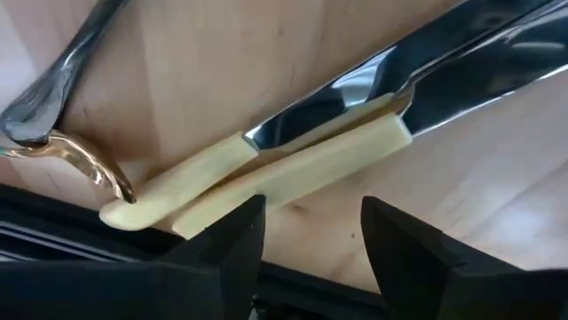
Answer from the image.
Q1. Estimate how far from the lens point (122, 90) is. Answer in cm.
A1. Roughly 9.9 centimeters

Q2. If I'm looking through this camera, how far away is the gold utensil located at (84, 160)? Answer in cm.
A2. Roughly 11.9 centimeters

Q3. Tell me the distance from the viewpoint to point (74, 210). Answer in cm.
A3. Roughly 16.4 centimeters

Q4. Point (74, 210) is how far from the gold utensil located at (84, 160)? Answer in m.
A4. Roughly 0.066 meters

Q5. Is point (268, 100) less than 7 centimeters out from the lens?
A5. No

